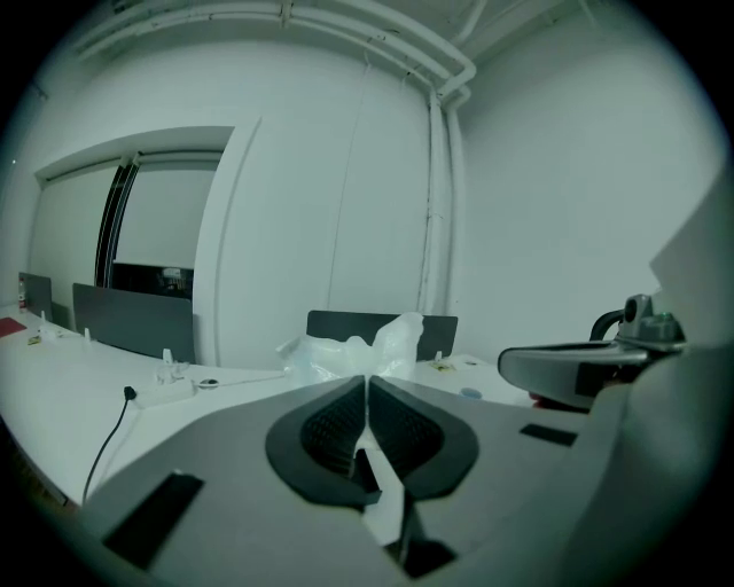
1. the point at (288, 195) further than 30 cm from cam
(Y/N)
Y
2. depth check: the white plastic wrapping at (357, 347) vs the point at (242, 344), which is farther
point at (242, 344)
3. Which one is farther, camera-wise: the point at (251, 248) or the point at (248, 400)?
point at (251, 248)
